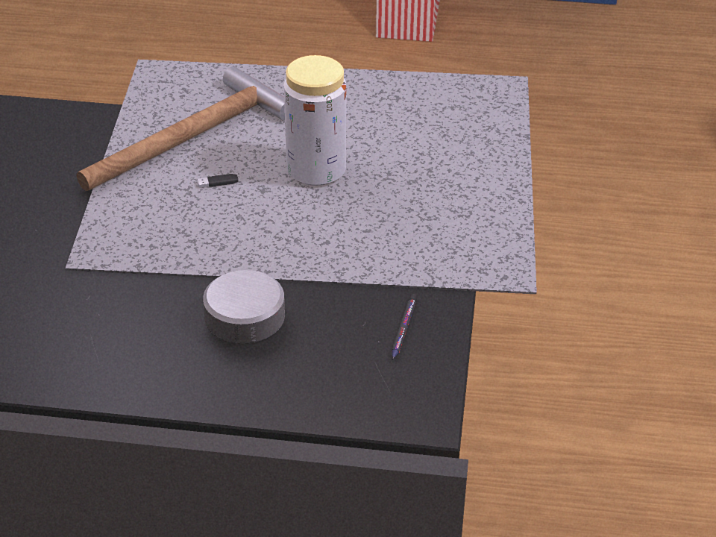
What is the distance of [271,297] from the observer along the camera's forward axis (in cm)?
148.1

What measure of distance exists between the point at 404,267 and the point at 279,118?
32.1 cm

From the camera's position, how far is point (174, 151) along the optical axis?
173.2cm

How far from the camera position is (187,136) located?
5.689 ft

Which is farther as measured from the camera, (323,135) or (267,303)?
(323,135)

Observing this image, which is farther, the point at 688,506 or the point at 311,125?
the point at 688,506

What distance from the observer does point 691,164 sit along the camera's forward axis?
299.8 cm

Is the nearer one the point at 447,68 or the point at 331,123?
the point at 331,123

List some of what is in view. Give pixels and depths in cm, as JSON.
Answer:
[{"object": "can", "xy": [244, 306], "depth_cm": 147.0}, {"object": "pen", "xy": [403, 325], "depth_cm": 148.9}]

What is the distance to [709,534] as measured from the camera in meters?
2.243

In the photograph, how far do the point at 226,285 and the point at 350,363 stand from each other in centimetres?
15.8

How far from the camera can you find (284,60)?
3.296 metres

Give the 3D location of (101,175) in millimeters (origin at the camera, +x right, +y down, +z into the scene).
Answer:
(-301, -109, 1663)

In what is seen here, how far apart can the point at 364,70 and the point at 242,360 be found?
562mm

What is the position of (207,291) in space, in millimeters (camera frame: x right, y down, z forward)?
(-157, 25, 1487)

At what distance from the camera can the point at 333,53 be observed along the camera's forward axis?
3.322 metres

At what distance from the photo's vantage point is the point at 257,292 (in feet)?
4.877

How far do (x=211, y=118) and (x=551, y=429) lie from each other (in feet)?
3.125
